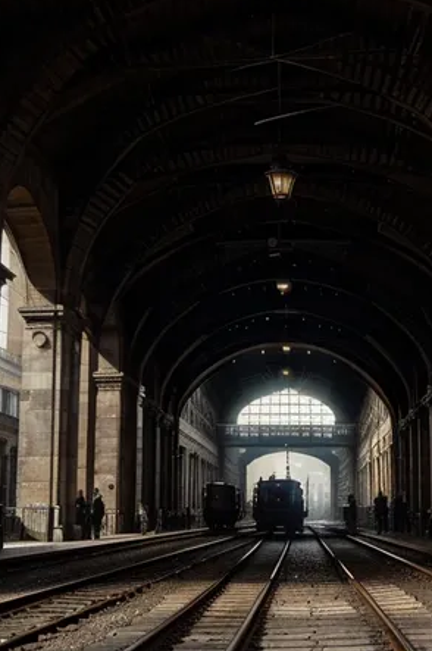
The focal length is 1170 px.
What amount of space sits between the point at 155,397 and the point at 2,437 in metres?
6.03

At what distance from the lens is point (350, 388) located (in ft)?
242

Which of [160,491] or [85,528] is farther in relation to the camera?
[160,491]

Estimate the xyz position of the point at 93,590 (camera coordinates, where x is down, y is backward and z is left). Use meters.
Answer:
(3.28, -14.77, 1.53)

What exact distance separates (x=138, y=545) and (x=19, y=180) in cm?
1071

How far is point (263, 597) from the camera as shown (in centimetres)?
1389

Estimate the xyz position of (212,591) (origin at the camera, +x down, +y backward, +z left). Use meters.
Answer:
(3.34, -14.91, 0.04)

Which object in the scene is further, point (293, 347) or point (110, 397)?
point (293, 347)

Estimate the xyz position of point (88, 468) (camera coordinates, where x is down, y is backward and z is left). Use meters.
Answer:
(3.56, -29.56, 3.18)

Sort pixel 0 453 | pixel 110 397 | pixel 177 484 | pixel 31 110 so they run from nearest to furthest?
pixel 31 110
pixel 110 397
pixel 0 453
pixel 177 484

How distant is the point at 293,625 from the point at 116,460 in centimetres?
2433

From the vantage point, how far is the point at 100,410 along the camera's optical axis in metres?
35.7

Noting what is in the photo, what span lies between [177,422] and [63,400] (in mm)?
26045

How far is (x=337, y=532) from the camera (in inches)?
2016

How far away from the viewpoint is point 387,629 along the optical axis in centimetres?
1017

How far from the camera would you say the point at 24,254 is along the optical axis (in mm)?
25717

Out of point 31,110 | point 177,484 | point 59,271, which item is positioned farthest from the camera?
point 177,484

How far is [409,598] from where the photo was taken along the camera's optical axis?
46.1 feet

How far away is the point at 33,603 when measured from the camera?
12.5 metres

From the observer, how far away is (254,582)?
17.4 m

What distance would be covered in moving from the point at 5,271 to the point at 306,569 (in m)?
7.79

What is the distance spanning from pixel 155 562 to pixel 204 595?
840 cm
